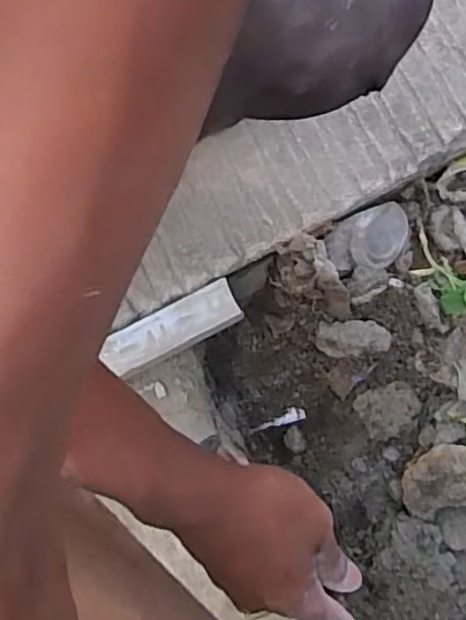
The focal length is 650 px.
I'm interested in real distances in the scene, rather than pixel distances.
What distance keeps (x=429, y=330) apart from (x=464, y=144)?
5.99 inches

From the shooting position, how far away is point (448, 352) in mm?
507

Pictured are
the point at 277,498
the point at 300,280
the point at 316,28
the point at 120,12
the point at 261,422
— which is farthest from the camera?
the point at 261,422

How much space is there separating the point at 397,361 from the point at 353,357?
0.118ft

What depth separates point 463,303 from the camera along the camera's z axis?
20.17 inches

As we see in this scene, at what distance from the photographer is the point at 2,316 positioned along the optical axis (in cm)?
14.3

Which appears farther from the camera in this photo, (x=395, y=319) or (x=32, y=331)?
(x=395, y=319)

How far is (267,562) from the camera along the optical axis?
0.351 m

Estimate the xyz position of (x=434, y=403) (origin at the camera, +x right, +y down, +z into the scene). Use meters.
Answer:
(0.160, 0.074, 0.513)

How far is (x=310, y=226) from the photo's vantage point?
0.490 meters

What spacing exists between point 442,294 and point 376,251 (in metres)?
0.064

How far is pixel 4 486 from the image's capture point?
0.150 meters

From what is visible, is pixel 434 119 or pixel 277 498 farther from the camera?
pixel 434 119

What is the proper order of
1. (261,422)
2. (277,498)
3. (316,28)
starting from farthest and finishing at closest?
1. (261,422)
2. (277,498)
3. (316,28)

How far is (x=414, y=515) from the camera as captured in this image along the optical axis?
1.663 feet

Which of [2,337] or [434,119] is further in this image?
[434,119]

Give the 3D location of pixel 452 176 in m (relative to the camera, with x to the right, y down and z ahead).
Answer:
(0.196, -0.119, 0.561)

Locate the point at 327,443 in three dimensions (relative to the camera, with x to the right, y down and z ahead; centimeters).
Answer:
(7.8, 10.9, 54.0)

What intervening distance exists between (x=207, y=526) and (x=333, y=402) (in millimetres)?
234

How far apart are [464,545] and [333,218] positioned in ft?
0.893

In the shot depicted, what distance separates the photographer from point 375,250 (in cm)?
51.6

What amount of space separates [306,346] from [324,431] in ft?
0.237

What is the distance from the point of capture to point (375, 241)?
51.4 centimetres
